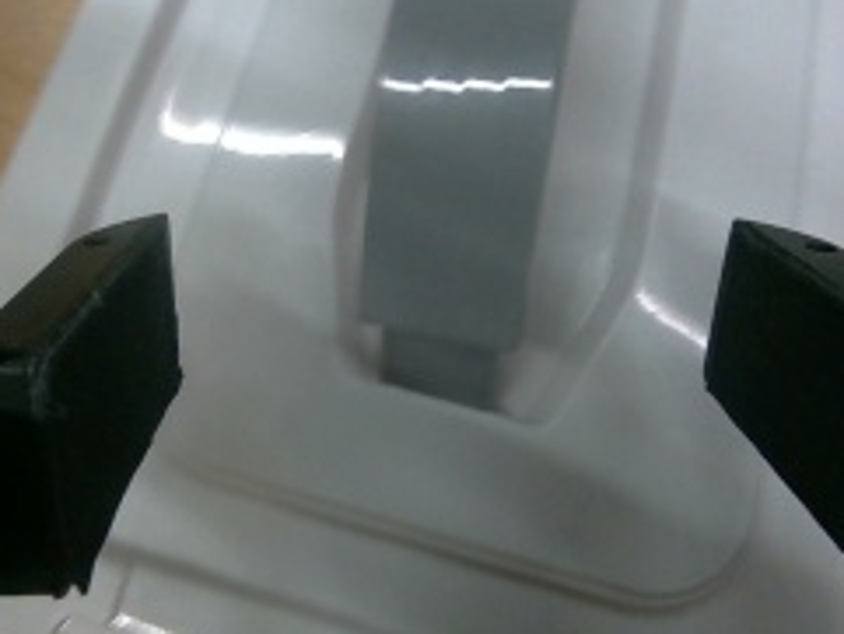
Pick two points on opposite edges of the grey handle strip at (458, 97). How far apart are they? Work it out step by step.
True span ~ 2.4 cm
Endpoints: (379, 84), (555, 115)
Span in pixels = sqrt((555 - 379)**2 + (115 - 84)**2) = 179 px
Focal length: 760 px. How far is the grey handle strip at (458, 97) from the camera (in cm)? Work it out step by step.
Depth = focal length * true span / span in pixels = 760 * 2.4 / 179 = 10.2 cm
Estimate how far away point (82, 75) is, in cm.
15.5
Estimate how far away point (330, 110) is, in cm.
15.0
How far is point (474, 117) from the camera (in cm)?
10.0
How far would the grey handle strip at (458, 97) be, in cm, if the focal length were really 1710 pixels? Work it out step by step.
Depth = focal length * true span / span in pixels = 1710 * 2.4 / 179 = 22.9 cm
